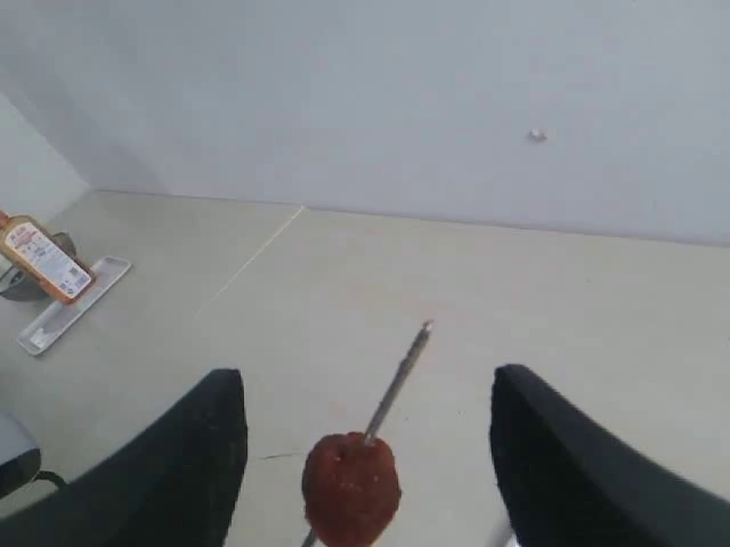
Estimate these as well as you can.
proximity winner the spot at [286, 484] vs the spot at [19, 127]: spot at [286, 484]
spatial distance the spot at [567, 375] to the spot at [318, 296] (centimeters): 37.0
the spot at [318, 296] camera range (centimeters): 76.1
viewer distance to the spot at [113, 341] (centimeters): 98.8
